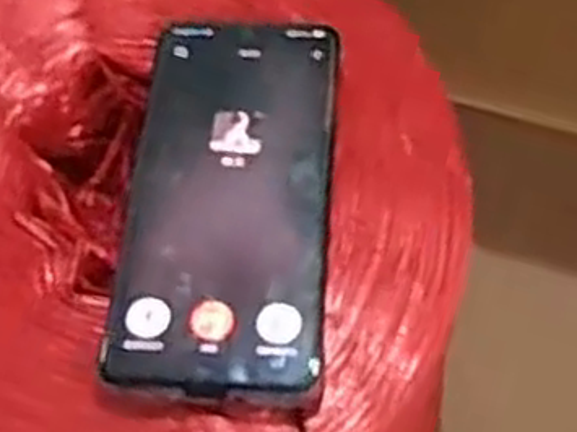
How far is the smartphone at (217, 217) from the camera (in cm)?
42.7
